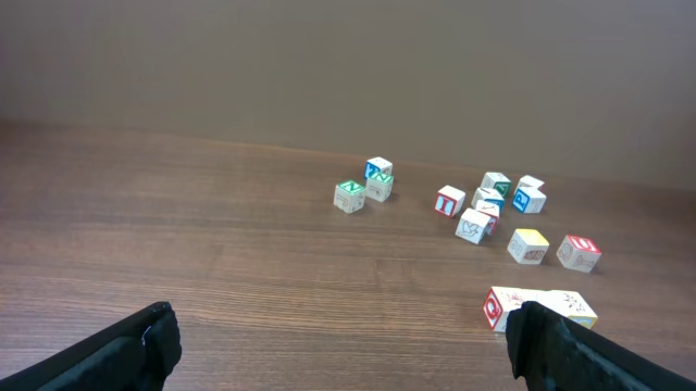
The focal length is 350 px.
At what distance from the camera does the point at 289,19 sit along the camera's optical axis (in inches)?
20.47

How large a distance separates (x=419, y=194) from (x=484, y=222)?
121mm

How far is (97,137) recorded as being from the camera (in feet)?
1.81

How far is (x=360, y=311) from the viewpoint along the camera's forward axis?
0.32m

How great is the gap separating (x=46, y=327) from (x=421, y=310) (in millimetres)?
306

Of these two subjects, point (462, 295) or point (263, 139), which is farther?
point (263, 139)

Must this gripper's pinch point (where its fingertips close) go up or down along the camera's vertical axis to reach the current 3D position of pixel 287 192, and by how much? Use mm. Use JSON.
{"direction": "up", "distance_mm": 38}

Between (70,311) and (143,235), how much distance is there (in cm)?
10.4

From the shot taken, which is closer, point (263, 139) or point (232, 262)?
point (232, 262)

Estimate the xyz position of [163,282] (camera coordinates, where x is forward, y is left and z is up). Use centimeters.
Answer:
(31.8, 16.7, -7.9)

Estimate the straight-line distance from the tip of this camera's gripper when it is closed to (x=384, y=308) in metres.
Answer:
0.25

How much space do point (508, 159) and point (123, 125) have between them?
67.8 cm

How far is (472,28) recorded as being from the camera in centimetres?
53.5

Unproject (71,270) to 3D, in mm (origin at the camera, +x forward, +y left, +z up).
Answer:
(314, 249, -67)

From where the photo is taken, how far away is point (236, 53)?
541 millimetres

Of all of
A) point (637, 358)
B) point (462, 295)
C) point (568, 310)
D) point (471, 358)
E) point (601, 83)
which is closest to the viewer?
point (637, 358)

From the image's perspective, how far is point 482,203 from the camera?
18.37 inches

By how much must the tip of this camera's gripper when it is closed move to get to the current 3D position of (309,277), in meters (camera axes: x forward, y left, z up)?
(0.255, 0.037, -0.047)

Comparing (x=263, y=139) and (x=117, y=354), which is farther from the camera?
(x=263, y=139)

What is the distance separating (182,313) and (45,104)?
50.8cm

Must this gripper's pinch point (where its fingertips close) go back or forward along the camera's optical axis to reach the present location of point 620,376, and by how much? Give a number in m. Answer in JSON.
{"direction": "back", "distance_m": 0.035}

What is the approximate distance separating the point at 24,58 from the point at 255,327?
0.57 m

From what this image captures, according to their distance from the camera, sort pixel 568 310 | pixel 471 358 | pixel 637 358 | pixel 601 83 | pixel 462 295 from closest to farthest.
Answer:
pixel 637 358
pixel 471 358
pixel 568 310
pixel 462 295
pixel 601 83

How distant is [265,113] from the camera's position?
58.9 cm

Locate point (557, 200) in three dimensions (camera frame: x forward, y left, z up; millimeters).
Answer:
(582, -347, -7)

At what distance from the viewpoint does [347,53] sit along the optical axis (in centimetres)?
54.7

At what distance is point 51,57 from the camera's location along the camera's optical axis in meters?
0.53
